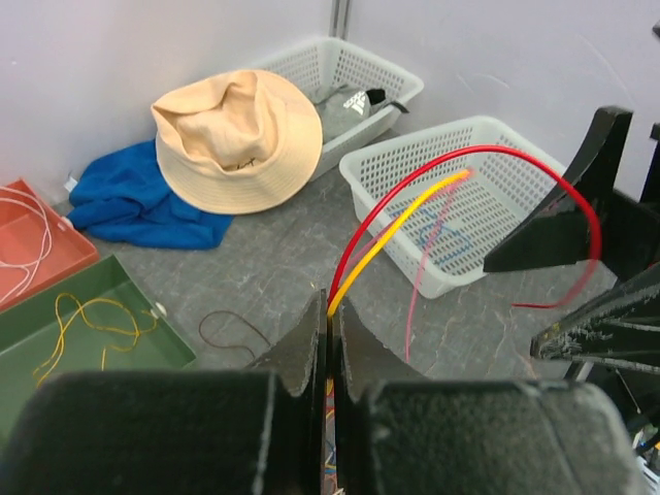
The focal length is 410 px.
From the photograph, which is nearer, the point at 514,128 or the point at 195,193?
the point at 195,193

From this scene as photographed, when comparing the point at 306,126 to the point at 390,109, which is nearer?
the point at 306,126

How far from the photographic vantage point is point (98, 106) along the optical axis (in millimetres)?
602

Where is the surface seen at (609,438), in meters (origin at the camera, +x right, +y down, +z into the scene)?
(0.021, 0.014, 0.030)

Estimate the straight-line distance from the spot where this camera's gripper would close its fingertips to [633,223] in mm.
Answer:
204

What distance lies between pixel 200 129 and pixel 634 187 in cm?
67.8

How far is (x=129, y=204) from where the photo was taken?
58.0 centimetres

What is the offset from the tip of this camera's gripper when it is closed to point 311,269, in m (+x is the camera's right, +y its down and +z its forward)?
(-0.033, 0.012, 0.444)

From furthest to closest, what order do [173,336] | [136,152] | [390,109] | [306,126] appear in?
[390,109], [136,152], [306,126], [173,336]

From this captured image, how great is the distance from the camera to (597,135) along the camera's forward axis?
0.241 meters

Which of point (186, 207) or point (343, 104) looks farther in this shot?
point (343, 104)

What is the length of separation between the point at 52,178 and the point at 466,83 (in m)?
0.716

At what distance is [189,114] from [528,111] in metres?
0.560

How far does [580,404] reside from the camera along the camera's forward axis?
32 mm

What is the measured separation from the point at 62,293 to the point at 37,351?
7.1 cm

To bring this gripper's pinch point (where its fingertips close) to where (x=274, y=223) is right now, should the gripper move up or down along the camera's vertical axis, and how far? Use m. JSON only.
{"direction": "up", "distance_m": 0.059}

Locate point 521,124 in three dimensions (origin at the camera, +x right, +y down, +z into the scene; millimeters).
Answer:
(328, -221, 709)

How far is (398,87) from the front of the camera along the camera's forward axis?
2.658 feet

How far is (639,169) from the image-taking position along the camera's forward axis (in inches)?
24.28

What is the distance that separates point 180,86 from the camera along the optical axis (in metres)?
0.685

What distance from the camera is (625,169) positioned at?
2.072ft

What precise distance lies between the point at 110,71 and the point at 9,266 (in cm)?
30.6

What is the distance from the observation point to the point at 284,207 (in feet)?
2.182

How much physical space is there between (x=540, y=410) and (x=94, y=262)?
564 mm

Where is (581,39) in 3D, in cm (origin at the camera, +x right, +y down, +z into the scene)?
(36.1, -30.8, 58.8)

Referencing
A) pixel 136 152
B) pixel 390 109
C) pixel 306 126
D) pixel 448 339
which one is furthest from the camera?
pixel 390 109

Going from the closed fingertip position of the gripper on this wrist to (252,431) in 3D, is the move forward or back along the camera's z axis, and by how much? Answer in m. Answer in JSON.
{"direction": "back", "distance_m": 0.116}
